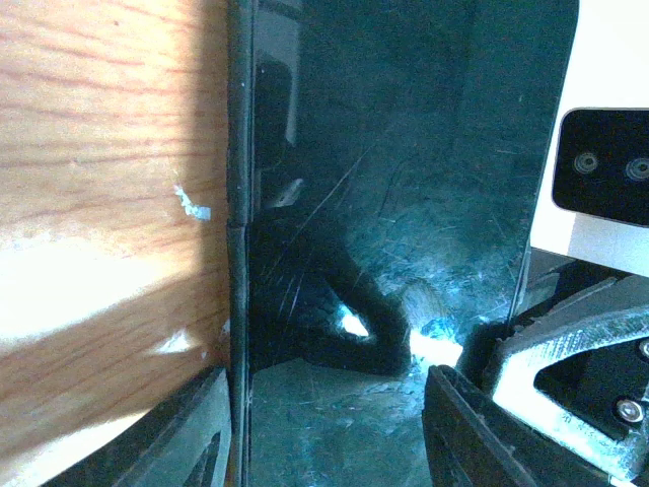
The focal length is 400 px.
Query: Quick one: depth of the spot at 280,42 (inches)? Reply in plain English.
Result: I'd say 3.2 inches.
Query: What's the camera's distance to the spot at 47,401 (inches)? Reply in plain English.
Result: The spot at 47,401 sits about 2.4 inches away.
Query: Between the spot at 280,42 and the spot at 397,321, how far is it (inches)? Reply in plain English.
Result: It's about 3.2 inches.
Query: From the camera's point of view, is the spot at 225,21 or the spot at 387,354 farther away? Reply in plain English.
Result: The spot at 387,354 is further away.
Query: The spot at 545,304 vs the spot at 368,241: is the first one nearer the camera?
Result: No
